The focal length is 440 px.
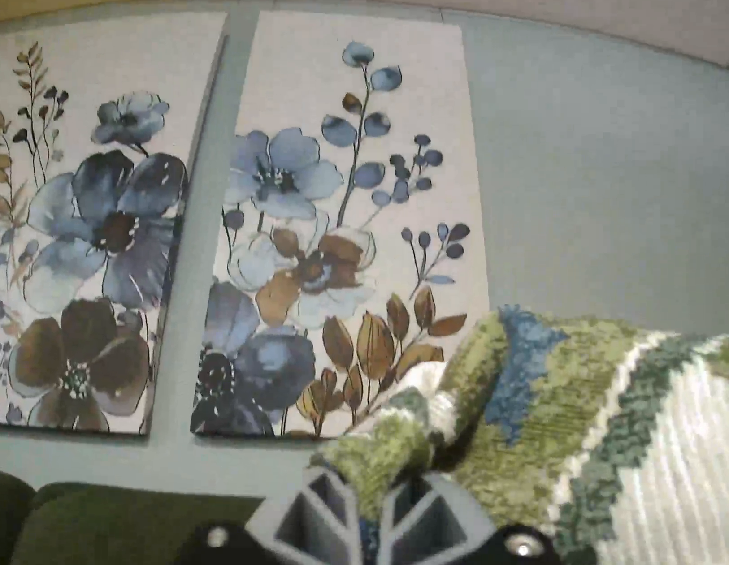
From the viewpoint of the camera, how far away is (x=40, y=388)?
809 millimetres

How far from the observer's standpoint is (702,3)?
1.315m

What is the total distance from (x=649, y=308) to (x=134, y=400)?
1.195m

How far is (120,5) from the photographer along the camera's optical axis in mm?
1379

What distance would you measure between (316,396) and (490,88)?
1023 millimetres

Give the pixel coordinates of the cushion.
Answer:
(701,507)

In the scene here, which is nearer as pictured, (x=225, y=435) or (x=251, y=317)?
(x=225, y=435)

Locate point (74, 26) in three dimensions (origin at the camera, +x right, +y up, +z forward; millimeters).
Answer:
(-915, 830, 1258)

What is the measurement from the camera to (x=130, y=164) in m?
1.042

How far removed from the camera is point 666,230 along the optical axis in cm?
112.5

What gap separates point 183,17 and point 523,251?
1.214 meters

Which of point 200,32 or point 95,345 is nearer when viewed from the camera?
point 95,345

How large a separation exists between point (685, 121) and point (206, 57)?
1505 mm

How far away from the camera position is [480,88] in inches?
50.29

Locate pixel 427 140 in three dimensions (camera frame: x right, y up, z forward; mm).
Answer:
(162, 367, 1129)

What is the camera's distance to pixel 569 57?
1.390 meters

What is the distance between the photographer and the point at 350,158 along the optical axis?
108.6 centimetres

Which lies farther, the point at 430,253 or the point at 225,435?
the point at 430,253
